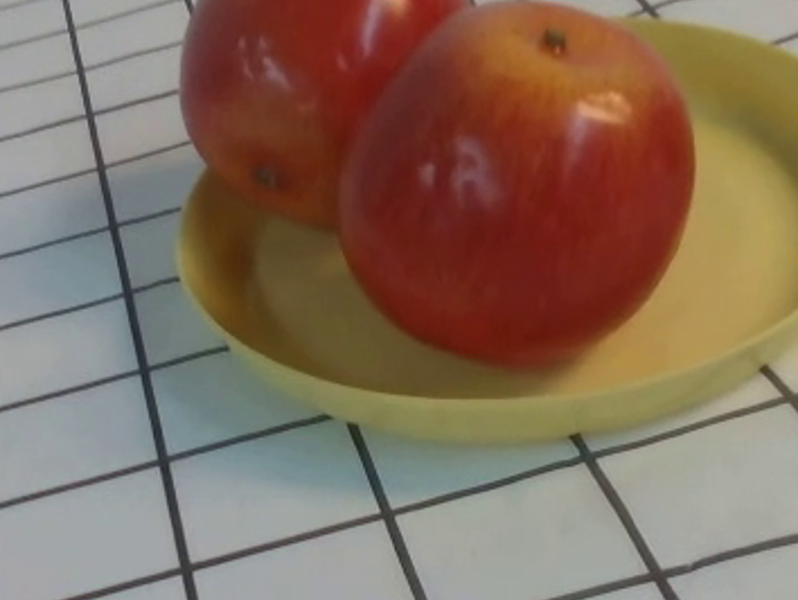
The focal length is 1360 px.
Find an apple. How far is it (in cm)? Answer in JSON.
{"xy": [515, 204], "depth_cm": 29.0}
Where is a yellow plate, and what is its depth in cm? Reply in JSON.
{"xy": [796, 165], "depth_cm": 36.7}
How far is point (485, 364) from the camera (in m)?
0.330
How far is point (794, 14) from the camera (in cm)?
43.8
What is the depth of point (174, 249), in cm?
41.2
